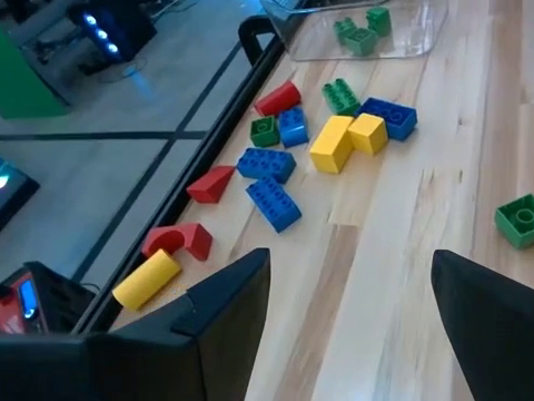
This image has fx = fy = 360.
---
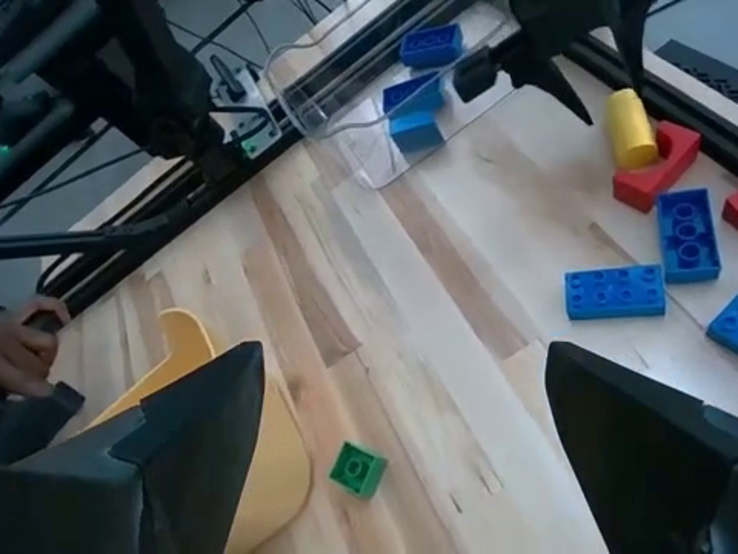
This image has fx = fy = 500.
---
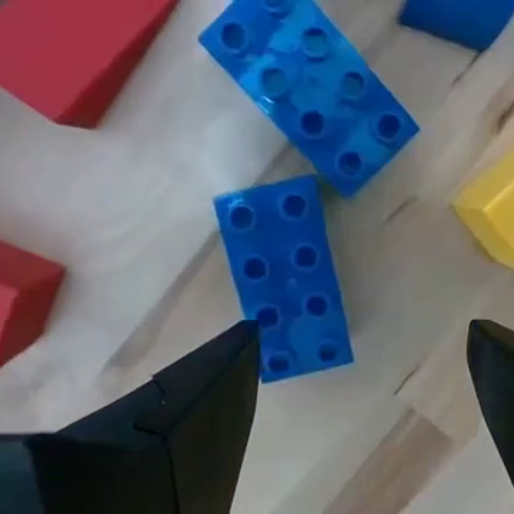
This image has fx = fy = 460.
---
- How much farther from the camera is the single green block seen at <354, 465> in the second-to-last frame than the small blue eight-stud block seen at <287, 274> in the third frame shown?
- 9.6 in
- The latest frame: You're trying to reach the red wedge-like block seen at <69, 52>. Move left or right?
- left
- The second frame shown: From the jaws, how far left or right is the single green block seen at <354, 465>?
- left: 0.5 in
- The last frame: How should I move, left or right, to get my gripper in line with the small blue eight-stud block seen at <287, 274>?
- left
